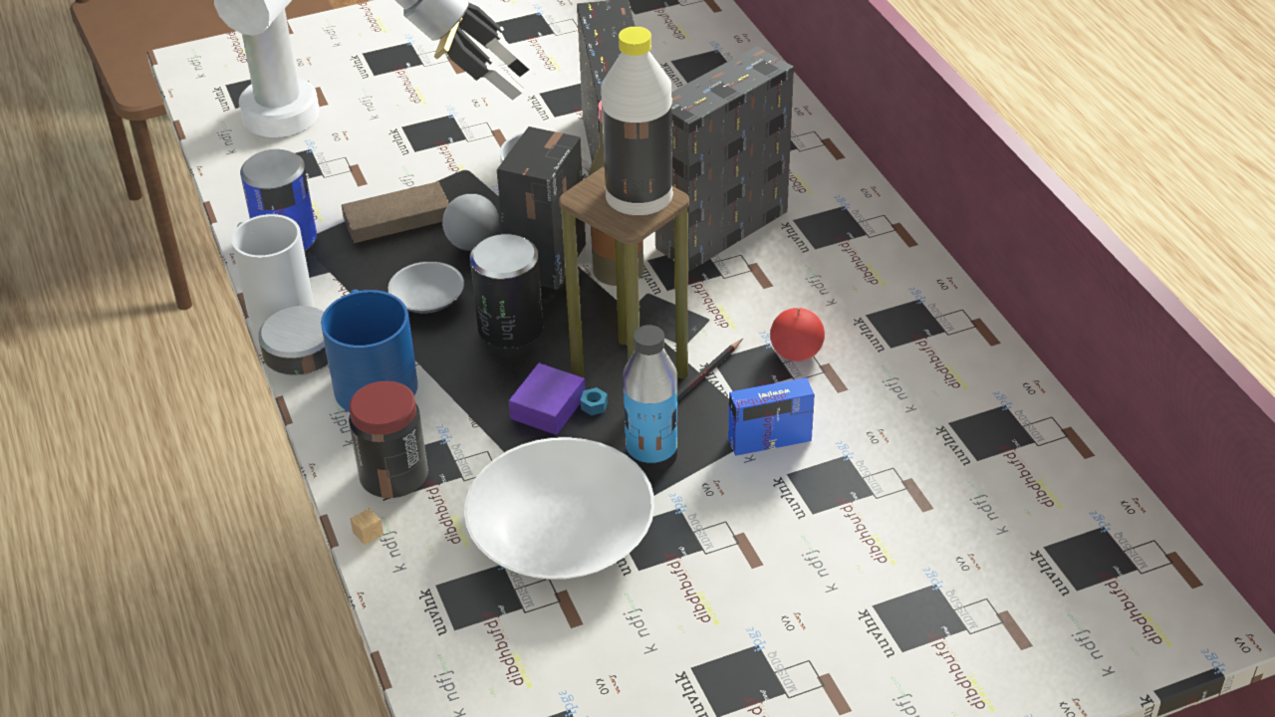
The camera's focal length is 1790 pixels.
depth at the ball near [470, 221] (m): 2.1
depth at the can near [507, 291] (m): 1.9
depth at the point at [343, 37] (m): 2.5
depth at the mug near [365, 328] (m): 1.9
